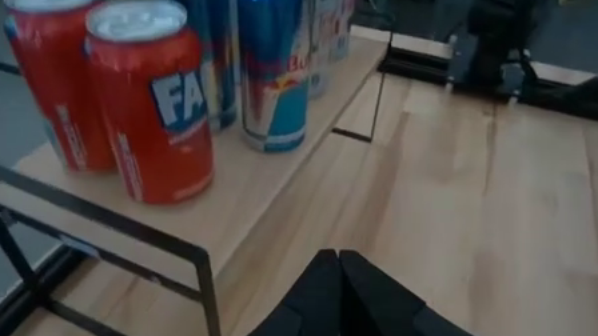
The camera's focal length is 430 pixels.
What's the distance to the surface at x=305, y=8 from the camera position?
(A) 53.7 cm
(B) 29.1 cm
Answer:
(B)
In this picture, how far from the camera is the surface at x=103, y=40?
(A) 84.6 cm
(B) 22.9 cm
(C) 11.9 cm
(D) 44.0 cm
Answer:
(B)
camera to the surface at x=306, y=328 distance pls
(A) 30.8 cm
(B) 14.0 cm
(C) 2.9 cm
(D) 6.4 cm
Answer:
(D)
